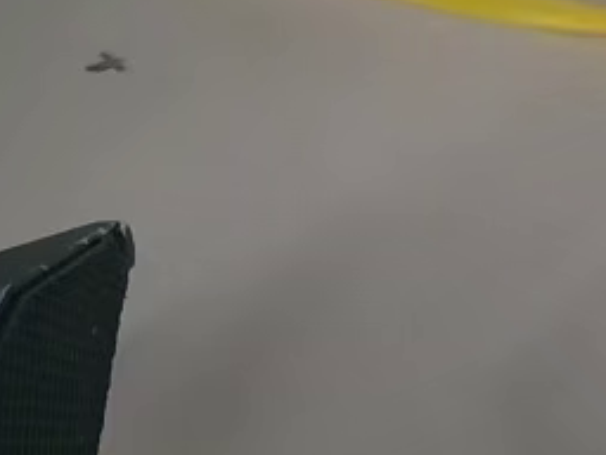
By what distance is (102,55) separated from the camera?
0.731 ft

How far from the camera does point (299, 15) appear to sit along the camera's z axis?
24.2 centimetres

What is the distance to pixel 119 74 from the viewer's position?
220mm

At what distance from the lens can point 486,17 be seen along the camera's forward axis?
25.3 cm

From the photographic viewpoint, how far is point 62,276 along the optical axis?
0.279 feet
